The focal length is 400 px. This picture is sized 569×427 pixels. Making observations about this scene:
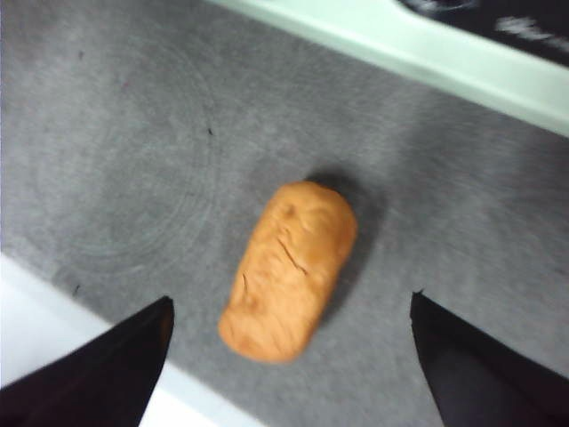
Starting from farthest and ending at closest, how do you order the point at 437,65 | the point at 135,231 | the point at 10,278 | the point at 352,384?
1. the point at 10,278
2. the point at 135,231
3. the point at 352,384
4. the point at 437,65

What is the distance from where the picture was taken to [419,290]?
211mm

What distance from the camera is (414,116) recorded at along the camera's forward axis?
0.690 ft

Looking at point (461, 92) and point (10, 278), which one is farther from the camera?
point (10, 278)

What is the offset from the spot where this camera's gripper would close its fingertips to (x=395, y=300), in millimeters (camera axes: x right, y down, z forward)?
(54, 17, 92)

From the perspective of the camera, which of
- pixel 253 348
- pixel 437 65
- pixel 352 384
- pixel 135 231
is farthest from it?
pixel 135 231

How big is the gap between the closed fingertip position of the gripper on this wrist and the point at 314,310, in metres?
0.061

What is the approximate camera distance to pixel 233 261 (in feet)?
0.789

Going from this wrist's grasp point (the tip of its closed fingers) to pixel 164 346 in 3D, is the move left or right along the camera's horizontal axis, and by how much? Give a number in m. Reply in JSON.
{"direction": "left", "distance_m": 0.037}

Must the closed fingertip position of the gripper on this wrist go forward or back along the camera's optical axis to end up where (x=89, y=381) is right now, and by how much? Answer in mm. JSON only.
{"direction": "back", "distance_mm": 43}

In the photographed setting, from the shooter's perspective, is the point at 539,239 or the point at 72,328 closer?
the point at 539,239

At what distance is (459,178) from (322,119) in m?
0.079

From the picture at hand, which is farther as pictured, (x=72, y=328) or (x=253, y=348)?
(x=72, y=328)

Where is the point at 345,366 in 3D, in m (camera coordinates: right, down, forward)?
(0.030, 0.085, 0.223)

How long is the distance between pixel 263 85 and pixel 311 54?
32 millimetres

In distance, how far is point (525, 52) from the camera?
147 mm

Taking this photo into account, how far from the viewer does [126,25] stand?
257 millimetres

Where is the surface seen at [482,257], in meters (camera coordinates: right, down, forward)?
(0.096, 0.023, 0.202)

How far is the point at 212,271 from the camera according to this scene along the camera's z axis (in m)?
0.244

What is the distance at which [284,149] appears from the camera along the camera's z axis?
230 millimetres

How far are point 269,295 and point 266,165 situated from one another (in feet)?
0.269

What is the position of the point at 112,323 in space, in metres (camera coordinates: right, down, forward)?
(-0.118, 0.073, 0.265)

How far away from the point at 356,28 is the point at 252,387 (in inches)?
7.88

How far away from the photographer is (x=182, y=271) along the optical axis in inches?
9.84

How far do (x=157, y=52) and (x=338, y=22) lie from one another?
134 mm

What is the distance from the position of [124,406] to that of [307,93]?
0.588 feet

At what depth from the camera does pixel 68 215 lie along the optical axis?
273 mm
